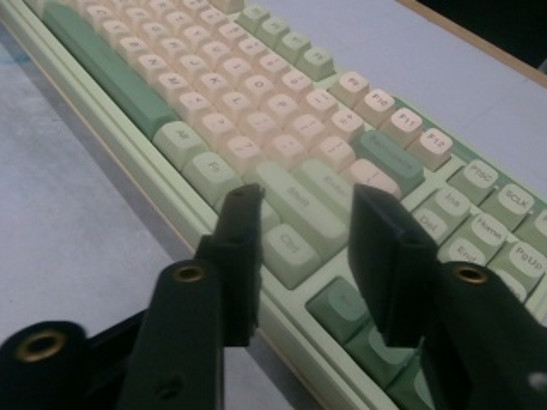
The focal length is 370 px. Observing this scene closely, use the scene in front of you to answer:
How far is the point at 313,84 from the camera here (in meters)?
0.206

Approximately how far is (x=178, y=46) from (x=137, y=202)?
0.095 meters

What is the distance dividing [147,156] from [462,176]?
0.489 ft

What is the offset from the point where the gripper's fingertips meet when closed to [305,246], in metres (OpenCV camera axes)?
(0.002, 0.009, 0.030)

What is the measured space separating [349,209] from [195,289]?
0.102 m

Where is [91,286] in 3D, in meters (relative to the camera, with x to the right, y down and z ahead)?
(-0.071, 0.032, 0.145)

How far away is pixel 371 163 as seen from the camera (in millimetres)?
175

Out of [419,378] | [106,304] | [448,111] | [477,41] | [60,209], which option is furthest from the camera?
[477,41]

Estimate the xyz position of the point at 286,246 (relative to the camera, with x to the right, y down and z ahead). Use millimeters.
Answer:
(5, 16, 140)

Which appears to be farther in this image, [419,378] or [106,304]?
[106,304]

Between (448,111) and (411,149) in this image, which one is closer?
(411,149)

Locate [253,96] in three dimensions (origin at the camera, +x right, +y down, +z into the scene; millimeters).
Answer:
(-10, -57, 196)

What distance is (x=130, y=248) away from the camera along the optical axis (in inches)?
6.23

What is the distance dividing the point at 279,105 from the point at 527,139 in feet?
0.714

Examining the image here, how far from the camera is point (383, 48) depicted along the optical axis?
13.25 inches

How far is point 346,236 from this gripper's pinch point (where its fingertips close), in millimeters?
44

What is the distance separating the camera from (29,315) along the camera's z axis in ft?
0.437

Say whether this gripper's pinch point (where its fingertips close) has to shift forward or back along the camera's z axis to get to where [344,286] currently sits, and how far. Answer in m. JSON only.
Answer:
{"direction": "forward", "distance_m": 0.024}

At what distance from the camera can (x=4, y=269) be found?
142 mm

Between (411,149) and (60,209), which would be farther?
(411,149)

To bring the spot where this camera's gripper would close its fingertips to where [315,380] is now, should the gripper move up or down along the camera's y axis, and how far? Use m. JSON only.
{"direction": "down", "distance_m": 0.053}

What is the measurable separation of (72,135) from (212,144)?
78 mm

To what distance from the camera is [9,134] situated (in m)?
0.183

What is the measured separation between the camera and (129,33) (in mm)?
209

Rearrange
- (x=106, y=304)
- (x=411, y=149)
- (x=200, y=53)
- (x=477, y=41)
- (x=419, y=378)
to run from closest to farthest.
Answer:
(x=419, y=378), (x=106, y=304), (x=411, y=149), (x=200, y=53), (x=477, y=41)

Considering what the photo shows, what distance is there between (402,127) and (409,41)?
21.2 cm

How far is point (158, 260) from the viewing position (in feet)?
0.517
